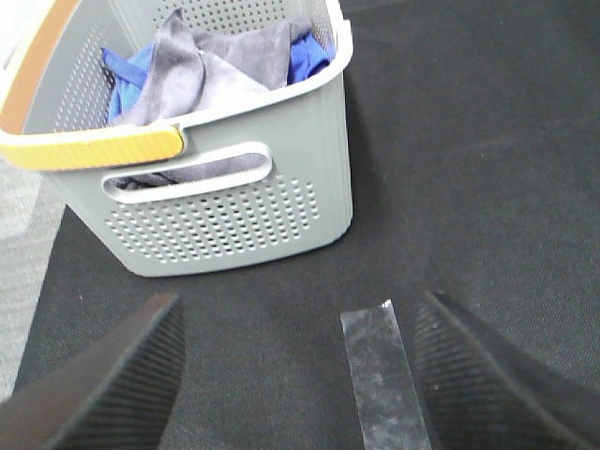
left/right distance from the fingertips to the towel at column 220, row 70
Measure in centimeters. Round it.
Left by 8 centimeters
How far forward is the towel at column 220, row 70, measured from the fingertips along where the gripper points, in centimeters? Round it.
41 centimeters
